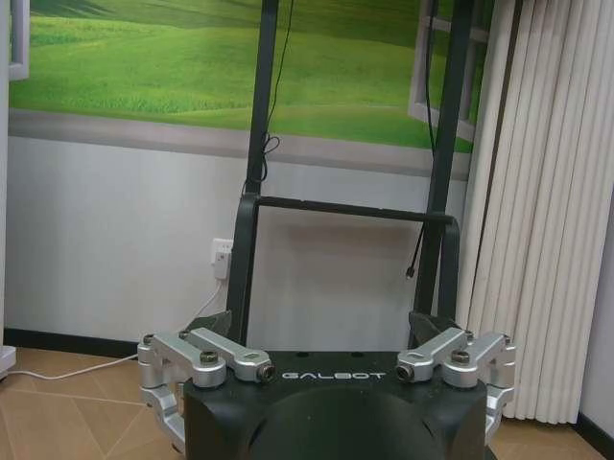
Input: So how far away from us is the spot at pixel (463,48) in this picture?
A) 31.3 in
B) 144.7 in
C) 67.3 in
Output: A) 31.3 in
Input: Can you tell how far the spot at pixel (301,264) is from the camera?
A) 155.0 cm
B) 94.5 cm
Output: B) 94.5 cm
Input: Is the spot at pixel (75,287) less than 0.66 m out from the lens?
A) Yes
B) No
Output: B) No
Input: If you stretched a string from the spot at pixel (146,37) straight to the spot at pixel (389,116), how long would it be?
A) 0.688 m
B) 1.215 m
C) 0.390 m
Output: A) 0.688 m
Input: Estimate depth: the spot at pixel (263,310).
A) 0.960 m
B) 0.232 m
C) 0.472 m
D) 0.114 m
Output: A) 0.960 m
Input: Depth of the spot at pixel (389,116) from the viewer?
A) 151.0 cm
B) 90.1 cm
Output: B) 90.1 cm
